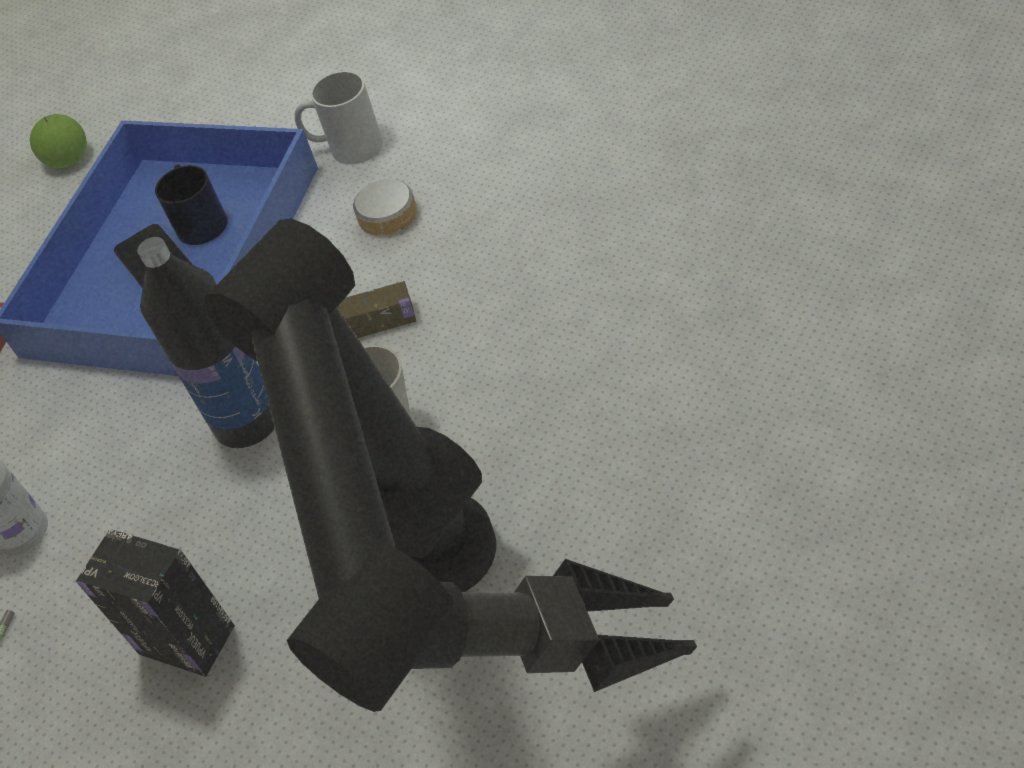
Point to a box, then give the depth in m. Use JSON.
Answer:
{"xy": [156, 601], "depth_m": 1.280}

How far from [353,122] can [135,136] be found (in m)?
0.356

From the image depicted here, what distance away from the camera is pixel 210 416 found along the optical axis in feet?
5.057

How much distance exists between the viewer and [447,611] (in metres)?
1.043

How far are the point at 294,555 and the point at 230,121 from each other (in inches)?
32.34

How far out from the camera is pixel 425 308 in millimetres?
1680

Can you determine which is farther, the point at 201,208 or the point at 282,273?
the point at 201,208

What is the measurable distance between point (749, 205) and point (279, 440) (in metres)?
0.837

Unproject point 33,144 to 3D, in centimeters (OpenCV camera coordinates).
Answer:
(-72.6, -36.3, 194.8)

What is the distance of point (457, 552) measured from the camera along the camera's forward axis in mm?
1395

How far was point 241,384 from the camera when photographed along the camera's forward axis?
1.512 metres

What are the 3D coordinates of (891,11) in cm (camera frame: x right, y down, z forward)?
(55.9, -54.9, 189.2)

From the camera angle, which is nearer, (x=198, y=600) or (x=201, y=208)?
(x=198, y=600)

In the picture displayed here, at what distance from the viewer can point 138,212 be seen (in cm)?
189.4

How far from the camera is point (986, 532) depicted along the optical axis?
1344 mm

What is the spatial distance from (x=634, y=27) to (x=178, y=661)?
1.166 meters

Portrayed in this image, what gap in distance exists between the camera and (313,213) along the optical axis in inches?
72.11

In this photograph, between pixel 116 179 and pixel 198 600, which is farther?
pixel 116 179
